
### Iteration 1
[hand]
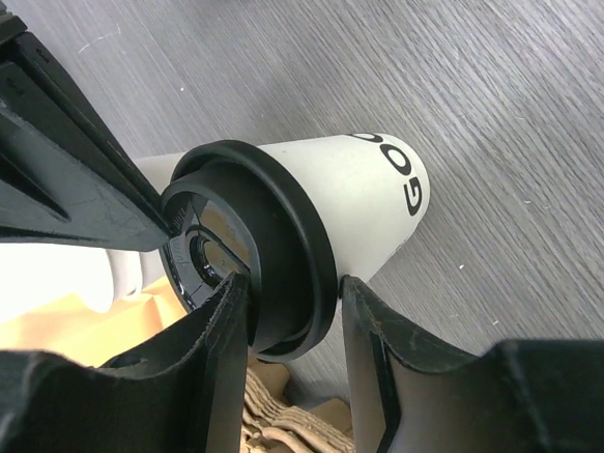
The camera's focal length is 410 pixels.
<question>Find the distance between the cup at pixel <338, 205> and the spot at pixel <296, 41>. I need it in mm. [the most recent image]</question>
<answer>My estimate is 134 mm.</answer>

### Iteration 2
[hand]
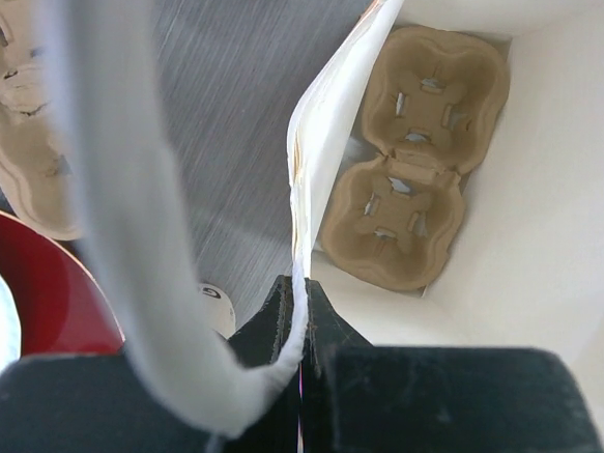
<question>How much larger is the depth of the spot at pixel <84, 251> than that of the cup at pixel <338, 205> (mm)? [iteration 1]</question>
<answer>70 mm behind.</answer>
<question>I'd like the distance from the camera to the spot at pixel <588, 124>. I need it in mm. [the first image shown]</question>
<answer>Looks like 160 mm.</answer>
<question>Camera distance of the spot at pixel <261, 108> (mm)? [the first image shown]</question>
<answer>Its depth is about 273 mm.</answer>
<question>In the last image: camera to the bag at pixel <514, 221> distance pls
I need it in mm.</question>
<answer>254 mm from the camera.</answer>
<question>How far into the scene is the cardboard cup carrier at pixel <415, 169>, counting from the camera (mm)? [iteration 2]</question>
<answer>Its depth is about 307 mm.</answer>
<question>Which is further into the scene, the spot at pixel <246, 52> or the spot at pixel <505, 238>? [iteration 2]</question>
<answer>The spot at pixel <246, 52>, by depth.</answer>
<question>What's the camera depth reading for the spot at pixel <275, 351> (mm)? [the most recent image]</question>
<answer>Around 79 mm.</answer>
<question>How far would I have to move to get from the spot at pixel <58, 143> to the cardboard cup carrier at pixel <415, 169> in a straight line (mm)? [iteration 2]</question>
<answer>281 mm or so.</answer>
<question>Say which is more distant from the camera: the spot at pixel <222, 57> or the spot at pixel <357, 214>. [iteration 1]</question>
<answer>That would be the spot at pixel <222, 57>.</answer>
